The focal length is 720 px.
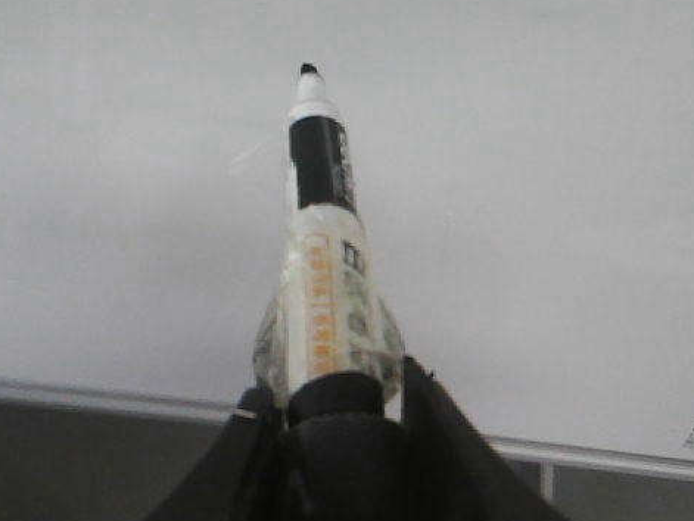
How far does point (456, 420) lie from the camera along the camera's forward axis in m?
0.100

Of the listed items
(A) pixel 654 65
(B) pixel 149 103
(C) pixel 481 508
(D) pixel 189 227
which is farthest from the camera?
(D) pixel 189 227

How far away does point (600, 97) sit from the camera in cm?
26.3

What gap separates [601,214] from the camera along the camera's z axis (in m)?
0.300

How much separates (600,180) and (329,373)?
0.204 metres

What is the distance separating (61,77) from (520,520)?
248mm

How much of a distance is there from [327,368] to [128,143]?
0.197 m

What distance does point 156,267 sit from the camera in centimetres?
33.5

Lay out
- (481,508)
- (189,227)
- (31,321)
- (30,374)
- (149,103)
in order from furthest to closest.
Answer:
(30,374), (31,321), (189,227), (149,103), (481,508)

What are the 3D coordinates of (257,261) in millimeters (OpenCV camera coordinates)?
(-41, 0, 329)

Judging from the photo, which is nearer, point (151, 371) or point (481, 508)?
point (481, 508)

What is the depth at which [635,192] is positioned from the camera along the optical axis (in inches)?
11.48

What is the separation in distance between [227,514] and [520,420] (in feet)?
1.133

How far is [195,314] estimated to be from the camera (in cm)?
35.6

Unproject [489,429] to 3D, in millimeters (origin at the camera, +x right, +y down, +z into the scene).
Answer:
(79, 93, 408)

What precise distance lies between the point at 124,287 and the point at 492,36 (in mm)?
205

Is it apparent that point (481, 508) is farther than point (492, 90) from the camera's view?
No

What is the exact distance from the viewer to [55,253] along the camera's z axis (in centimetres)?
33.3

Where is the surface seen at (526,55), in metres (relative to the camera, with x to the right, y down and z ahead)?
(0.063, -0.072, 0.254)

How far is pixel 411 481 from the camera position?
8.4cm

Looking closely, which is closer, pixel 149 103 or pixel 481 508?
pixel 481 508

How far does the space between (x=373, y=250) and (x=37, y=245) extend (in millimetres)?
153

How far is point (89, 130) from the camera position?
0.933 ft
